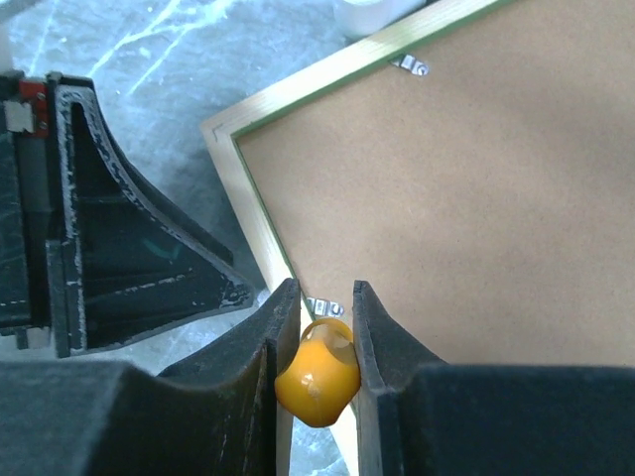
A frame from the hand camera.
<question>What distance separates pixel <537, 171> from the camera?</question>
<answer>Estimated at 22.3 centimeters.</answer>
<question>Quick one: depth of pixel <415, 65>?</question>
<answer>Close to 23.8 centimeters.</answer>
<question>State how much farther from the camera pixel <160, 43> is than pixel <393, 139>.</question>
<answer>Pixel <160, 43> sits 4.3 centimeters further back.</answer>
